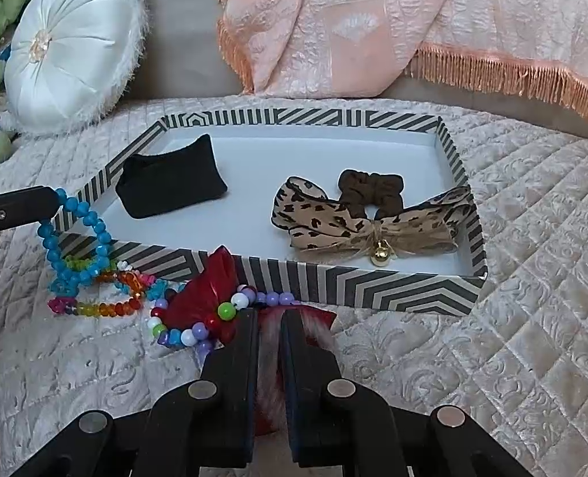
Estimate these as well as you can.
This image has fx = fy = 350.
Query: What's the depth of point (143, 64) in this frame? Give it in cm. No need to be exact.
Result: Point (143, 64) sits about 59 centimetres away.
Query: Is the striped tray located at (361, 285) nearer to the camera than point (98, 35), or the other way round?
Result: The striped tray located at (361, 285) is nearer the lens.
Query: Point to the brown scrunchie, then give the depth in cm.
Result: (372, 185), 27 centimetres
Query: what depth is point (397, 185) at
Give it in cm. No need to be exact.
Result: Its depth is about 26 centimetres.
